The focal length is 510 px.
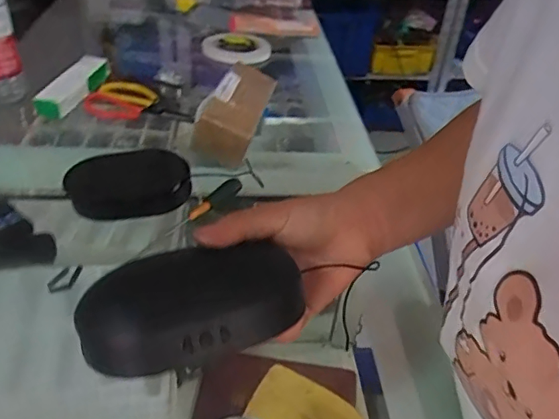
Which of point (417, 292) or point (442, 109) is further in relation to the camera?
point (442, 109)

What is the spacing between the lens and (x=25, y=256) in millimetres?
456

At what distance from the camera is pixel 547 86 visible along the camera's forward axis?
24.2 cm

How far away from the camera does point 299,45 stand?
0.939 m

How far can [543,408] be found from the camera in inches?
8.52

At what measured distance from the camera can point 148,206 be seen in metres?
0.485

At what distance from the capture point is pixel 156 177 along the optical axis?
497 millimetres

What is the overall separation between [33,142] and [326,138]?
0.477 m

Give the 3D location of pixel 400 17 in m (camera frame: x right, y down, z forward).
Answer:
(0.521, -0.827, 2.208)

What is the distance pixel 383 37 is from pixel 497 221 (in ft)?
6.750

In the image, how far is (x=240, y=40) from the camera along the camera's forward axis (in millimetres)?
911

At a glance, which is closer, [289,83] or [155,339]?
[155,339]

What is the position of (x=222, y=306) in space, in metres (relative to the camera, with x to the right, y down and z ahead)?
(-0.028, 0.047, 0.250)

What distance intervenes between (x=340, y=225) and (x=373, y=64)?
199.6 cm

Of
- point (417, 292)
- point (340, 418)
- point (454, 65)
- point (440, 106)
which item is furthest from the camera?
point (454, 65)

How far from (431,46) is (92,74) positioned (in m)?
1.795

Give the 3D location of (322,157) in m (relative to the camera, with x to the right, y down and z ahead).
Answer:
(0.053, -0.065, 0.640)

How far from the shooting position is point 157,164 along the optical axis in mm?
509

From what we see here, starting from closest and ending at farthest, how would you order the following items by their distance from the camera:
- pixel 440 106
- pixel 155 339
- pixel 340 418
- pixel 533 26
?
pixel 155 339
pixel 533 26
pixel 340 418
pixel 440 106

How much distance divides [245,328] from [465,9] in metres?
2.289

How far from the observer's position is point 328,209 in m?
0.310

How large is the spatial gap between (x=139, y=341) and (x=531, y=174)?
7.81 inches

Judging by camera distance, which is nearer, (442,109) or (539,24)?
(539,24)
